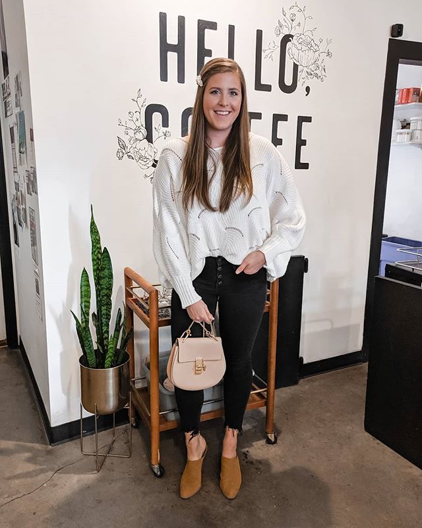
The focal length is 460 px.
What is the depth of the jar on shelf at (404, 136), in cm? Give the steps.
Endpoints: (394, 136), (411, 136)
Physical span ≈ 13.7 cm
Span in pixels = 411 - 394 = 17 px
Distance from the camera = focal length · physical span / span in pixels = 460 · 13.7 / 17 = 370.7 cm
